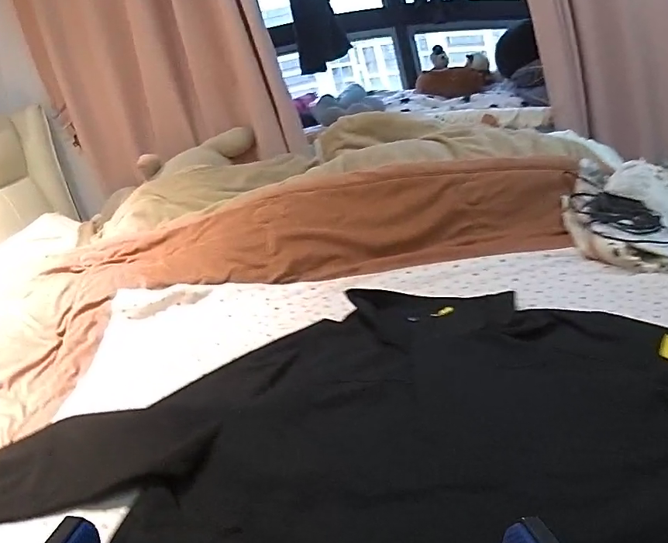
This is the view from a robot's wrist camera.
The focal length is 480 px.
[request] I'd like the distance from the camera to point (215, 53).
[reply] 156.5 cm
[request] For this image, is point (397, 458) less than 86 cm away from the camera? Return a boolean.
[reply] True
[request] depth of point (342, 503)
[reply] 38.1 cm
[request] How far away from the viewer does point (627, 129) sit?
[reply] 141.6 cm
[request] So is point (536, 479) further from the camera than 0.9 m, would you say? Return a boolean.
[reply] False
